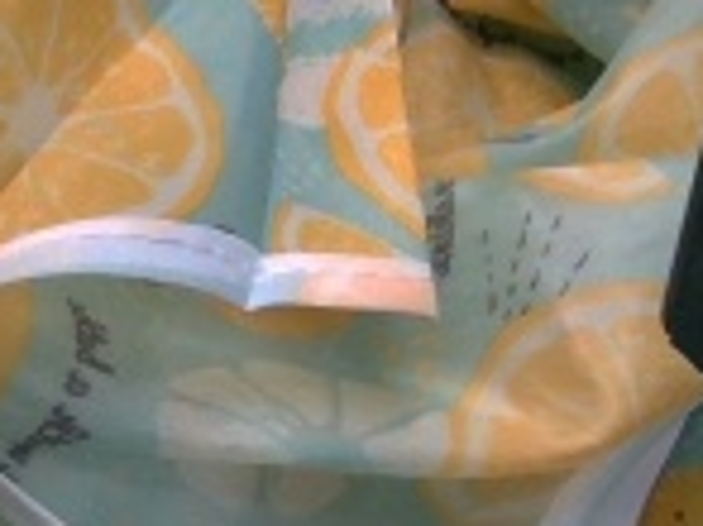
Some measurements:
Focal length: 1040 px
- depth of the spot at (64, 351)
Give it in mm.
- It's 125 millimetres away.
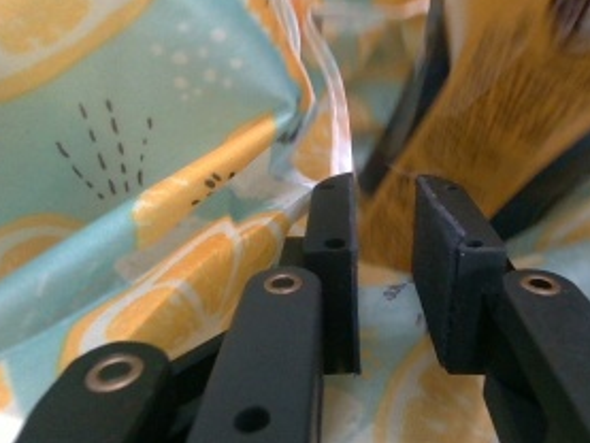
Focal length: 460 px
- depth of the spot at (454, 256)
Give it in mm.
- It's 75 millimetres away.
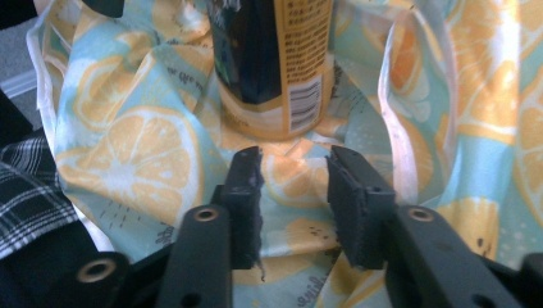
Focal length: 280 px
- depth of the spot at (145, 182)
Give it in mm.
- It's 102 millimetres away.
